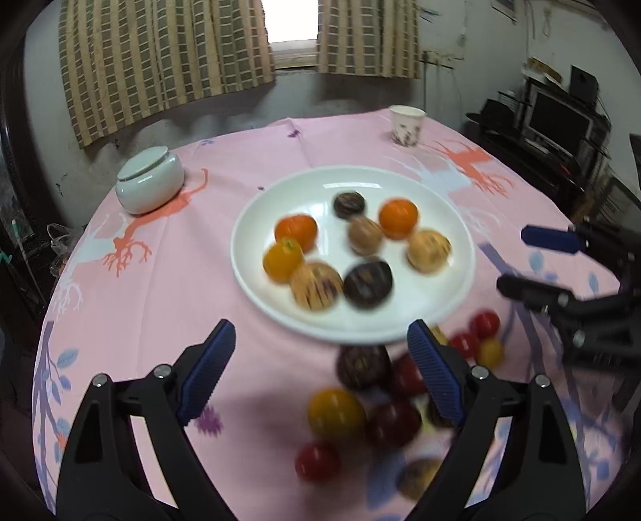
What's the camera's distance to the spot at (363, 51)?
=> I'd say 26.9 inches.
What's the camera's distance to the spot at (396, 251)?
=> I'd say 10.1 inches.
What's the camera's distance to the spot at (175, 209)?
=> I'd say 13.5 inches.
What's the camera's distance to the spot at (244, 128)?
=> I'd say 36.5 inches.
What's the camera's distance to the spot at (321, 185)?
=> I'd say 12.9 inches.
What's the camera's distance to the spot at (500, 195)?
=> I'd say 12.9 inches.
